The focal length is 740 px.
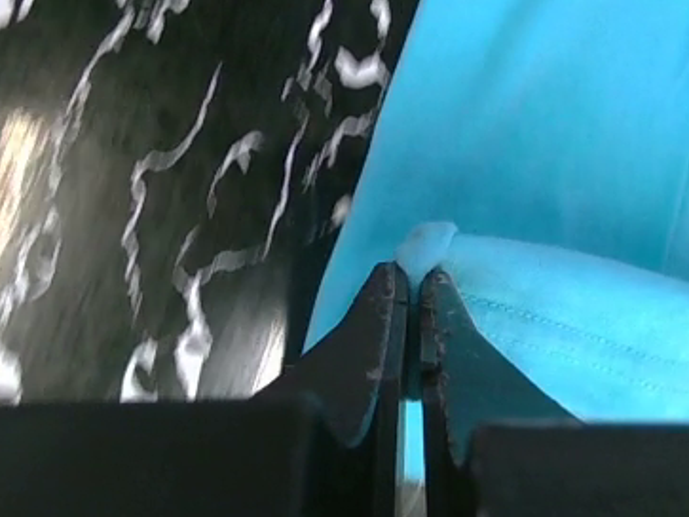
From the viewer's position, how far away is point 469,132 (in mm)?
254

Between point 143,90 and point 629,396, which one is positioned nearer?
point 629,396

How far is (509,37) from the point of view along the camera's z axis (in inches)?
9.82

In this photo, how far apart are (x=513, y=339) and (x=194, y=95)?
5.24 inches

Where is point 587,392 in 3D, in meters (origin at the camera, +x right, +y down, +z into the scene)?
(0.061, 0.033, 0.182)

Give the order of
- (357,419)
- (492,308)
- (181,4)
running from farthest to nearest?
(181,4)
(492,308)
(357,419)

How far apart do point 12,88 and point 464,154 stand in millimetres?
145

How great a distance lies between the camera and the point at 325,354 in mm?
99

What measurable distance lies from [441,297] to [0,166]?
169mm

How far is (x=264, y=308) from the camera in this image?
10.11 inches

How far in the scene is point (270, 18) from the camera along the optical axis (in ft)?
0.792

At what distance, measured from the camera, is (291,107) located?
9.73 inches

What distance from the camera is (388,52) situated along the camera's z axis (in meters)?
0.249

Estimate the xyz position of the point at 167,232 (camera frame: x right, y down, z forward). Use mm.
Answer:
(-57, -9, 248)

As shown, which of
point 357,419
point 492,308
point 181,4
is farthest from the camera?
point 181,4

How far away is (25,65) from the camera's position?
0.764 ft

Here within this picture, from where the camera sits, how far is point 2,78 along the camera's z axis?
9.16 inches

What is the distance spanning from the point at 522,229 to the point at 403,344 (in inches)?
6.43

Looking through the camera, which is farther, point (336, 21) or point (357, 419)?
point (336, 21)

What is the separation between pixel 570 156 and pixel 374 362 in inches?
7.36

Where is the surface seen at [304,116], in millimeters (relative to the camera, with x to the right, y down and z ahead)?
(-13, -48, 248)

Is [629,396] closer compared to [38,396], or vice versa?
[629,396]

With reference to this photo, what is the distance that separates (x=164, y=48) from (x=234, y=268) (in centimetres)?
7.5
